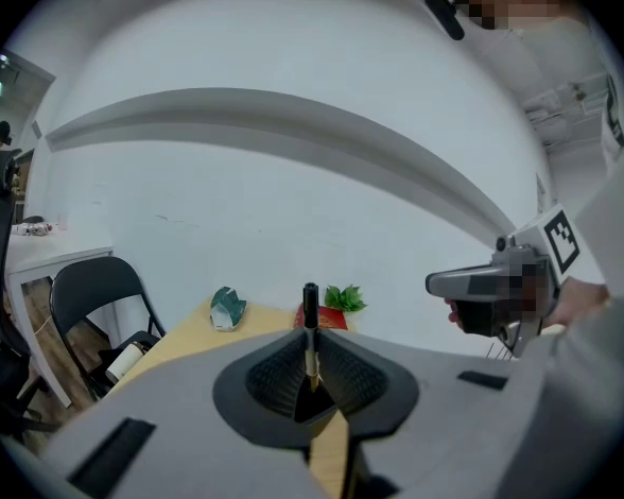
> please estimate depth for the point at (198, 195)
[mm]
550 millimetres
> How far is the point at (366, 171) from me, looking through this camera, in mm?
613 millimetres
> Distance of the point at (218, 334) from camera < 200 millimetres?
No
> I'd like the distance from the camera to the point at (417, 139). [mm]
448 millimetres
